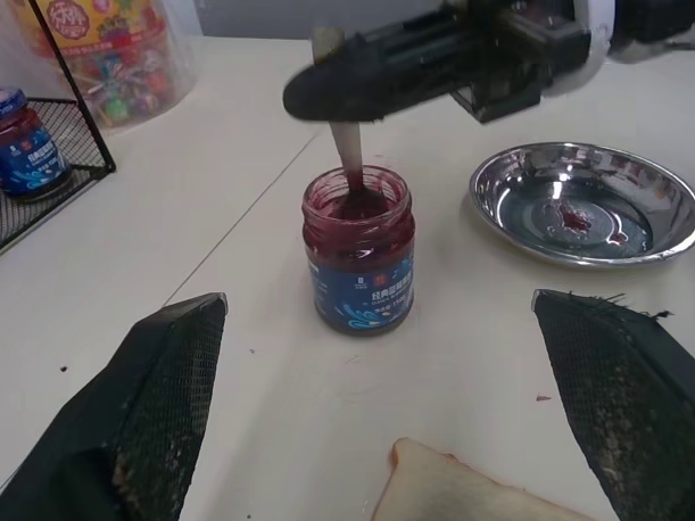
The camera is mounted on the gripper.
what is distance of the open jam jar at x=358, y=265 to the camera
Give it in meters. about 0.210 metres
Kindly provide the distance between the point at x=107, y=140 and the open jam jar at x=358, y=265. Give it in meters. about 0.392 metres
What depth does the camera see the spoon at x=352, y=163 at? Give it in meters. about 0.206 metres
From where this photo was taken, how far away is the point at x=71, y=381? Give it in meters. about 0.243 metres
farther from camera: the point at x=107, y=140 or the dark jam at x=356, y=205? the point at x=107, y=140
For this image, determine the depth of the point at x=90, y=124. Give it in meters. about 0.387 metres
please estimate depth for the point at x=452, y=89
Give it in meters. about 0.171 metres
